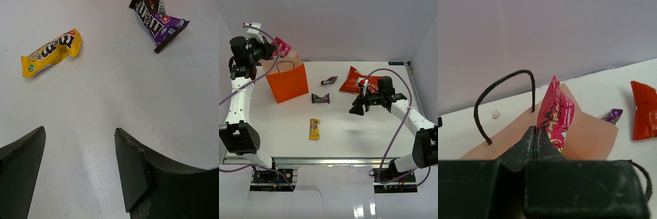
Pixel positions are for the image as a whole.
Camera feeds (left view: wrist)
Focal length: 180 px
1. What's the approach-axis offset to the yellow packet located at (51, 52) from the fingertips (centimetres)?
Roughly 20.5 cm ahead of the tips.
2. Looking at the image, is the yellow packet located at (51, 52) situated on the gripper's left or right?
Left, as far as I can tell.
